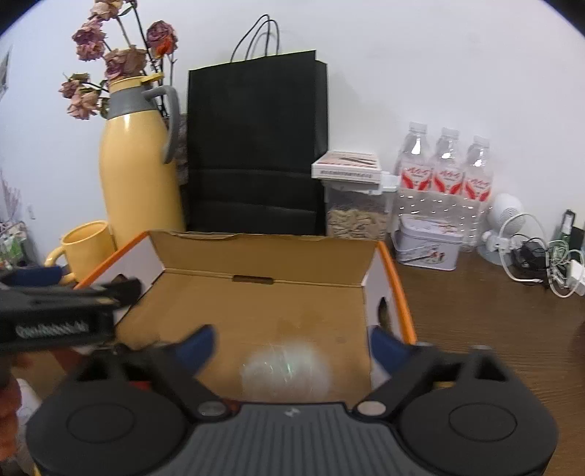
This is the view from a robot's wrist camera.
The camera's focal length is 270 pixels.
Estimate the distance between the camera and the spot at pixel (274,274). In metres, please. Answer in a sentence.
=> It's about 0.359 m away.
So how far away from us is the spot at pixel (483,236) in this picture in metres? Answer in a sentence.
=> The camera is 0.435 m from the spot at pixel (483,236).
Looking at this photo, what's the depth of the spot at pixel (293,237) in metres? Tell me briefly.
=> Roughly 0.328 m from the viewpoint.
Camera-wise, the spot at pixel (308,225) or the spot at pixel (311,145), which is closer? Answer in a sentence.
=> The spot at pixel (311,145) is closer to the camera.
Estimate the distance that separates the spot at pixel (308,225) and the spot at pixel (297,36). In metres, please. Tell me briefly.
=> Somewhere around 0.375 m.
